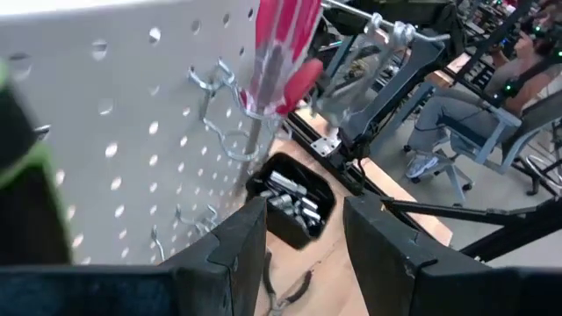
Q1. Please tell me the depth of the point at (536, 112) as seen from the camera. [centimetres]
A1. The point at (536, 112) has a depth from the camera of 171 cm.

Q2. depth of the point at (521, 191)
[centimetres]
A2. From where the picture was taken, the point at (521, 191) is about 287 cm away.

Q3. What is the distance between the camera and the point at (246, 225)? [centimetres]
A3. Measured from the camera, the point at (246, 225) is 8 cm away.

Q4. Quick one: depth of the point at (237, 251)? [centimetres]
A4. In this image, the depth of the point at (237, 251) is roughly 6 cm.

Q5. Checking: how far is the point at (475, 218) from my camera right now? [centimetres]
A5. The point at (475, 218) appears at a camera distance of 58 cm.

